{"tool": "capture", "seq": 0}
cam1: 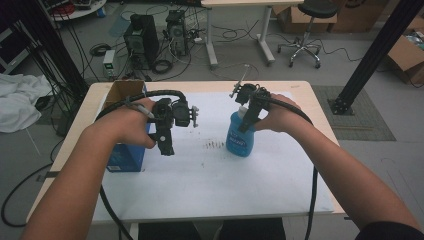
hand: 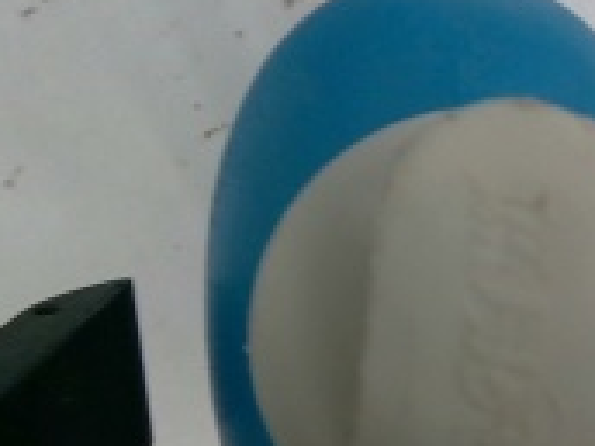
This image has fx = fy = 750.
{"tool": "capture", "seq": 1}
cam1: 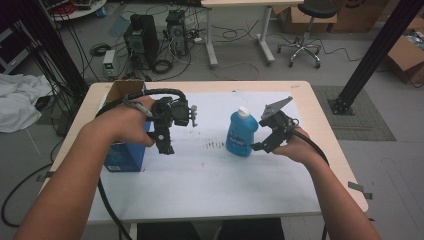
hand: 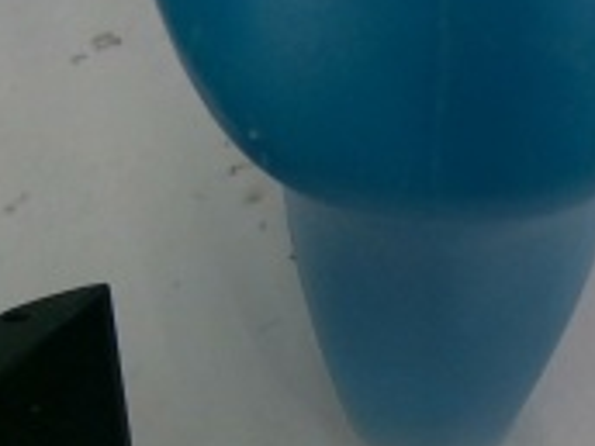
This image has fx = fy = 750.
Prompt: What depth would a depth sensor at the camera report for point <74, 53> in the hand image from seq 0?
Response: 9.8 inches

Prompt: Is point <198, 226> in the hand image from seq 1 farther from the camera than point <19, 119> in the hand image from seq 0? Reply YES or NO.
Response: NO

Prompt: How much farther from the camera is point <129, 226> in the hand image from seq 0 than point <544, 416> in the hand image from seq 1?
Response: 2.8 inches

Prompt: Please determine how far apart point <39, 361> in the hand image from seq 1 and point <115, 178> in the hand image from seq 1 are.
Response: 5.9 inches

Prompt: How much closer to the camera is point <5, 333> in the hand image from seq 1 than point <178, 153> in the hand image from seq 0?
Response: 6.3 inches

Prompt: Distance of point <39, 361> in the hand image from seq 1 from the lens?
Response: 3.2 inches

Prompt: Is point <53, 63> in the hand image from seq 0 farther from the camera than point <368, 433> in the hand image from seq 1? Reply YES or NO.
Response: YES

